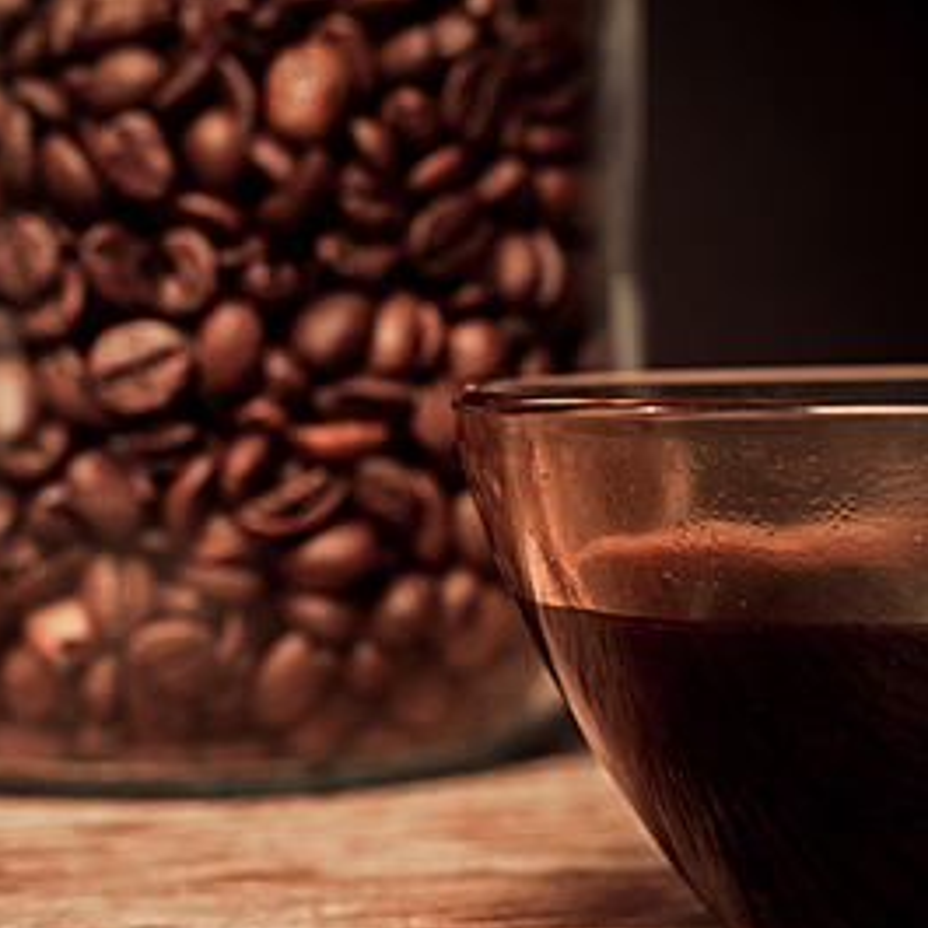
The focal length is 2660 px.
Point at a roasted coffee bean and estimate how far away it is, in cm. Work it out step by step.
Location: (295, 502)
Edge pixels: (239, 523), (344, 481)
Size in the image = sqrt((344 - 239)^2 + (523 - 481)^2) = 113 px
Real size: about 1.1 cm
Depth = focal length * real size / size in the image = 2660 * 1.1 / 113 = 25.9 cm
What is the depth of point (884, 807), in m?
0.209
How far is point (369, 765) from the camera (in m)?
0.285
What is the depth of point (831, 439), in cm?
20.5
